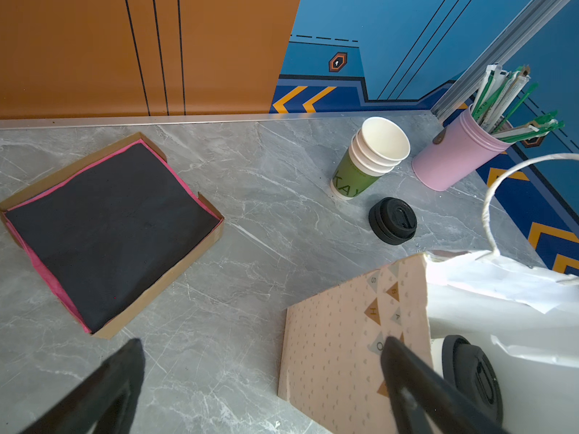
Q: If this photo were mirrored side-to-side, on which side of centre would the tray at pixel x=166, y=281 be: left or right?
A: right
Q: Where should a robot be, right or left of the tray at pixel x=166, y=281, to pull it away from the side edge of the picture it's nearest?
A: right
